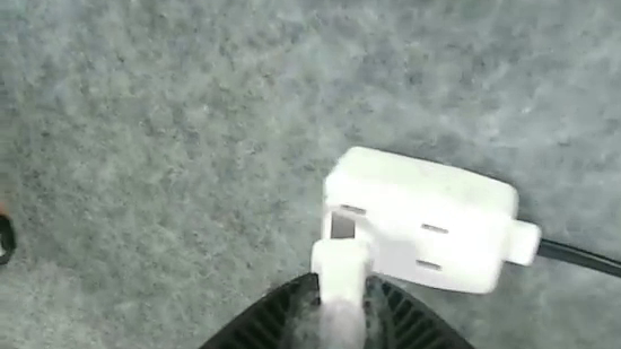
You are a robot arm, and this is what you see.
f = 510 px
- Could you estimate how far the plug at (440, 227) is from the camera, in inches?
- about 5.5 in
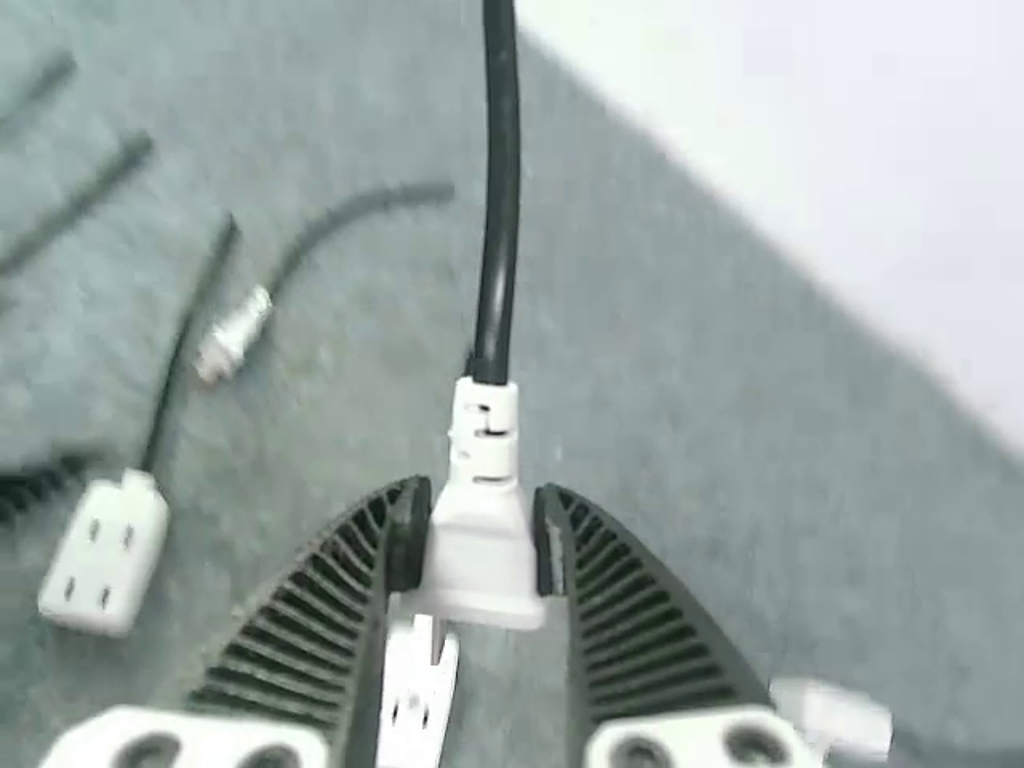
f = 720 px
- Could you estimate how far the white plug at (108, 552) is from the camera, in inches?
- about 10.7 in
